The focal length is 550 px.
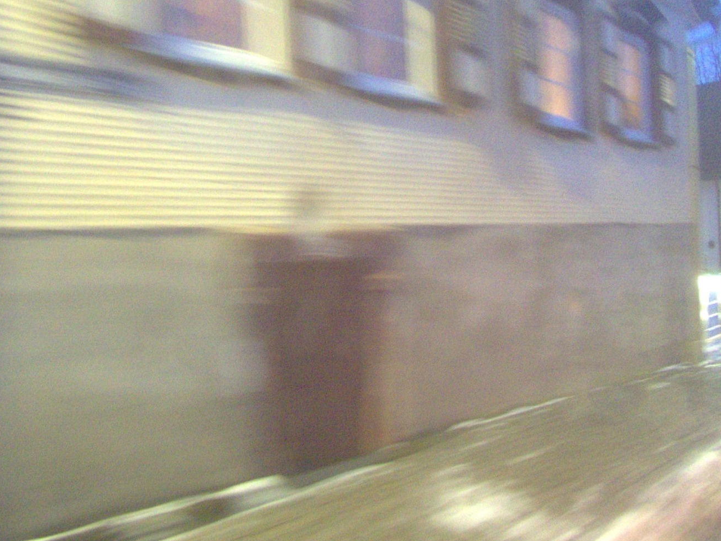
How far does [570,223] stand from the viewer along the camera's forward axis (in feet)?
18.8

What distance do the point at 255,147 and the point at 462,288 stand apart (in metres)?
2.14

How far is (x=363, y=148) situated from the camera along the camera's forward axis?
13.3 ft

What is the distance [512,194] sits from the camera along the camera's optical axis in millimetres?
5198

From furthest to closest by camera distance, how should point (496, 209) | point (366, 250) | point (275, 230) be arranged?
point (496, 209)
point (366, 250)
point (275, 230)

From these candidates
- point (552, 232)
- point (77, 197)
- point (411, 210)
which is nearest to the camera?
point (77, 197)

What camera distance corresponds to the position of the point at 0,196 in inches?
102

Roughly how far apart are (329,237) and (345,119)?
2.81ft

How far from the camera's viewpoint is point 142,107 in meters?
3.03

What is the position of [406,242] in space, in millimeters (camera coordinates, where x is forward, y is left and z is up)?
(4295, -360, 211)

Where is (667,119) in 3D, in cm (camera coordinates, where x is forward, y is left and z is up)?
(710, -387, 184)

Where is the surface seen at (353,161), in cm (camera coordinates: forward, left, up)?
(400, 5, 76)

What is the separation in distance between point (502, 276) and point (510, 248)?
0.27m

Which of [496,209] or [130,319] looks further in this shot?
[496,209]

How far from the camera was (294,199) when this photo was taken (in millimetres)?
3668

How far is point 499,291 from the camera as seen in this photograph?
4.99m

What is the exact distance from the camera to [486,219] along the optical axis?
4912mm

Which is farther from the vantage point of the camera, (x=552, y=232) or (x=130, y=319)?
(x=552, y=232)

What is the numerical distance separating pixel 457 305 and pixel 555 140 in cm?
215

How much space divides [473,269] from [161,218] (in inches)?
107

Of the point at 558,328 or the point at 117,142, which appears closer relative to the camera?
the point at 117,142

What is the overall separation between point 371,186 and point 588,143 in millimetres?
3155

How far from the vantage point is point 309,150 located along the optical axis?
148 inches
